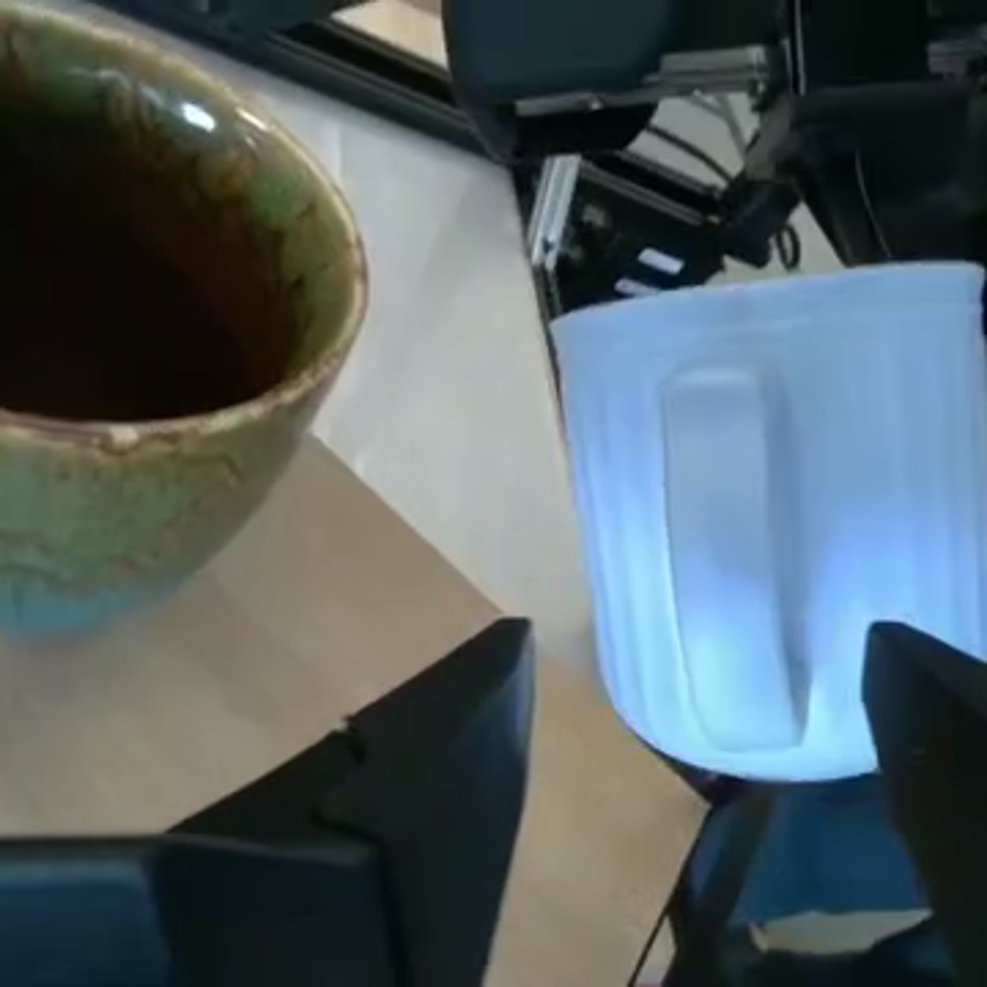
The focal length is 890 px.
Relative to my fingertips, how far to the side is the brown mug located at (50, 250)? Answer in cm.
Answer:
left by 14.0 centimetres
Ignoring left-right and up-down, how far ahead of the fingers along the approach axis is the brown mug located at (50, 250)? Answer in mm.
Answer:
~110 millimetres
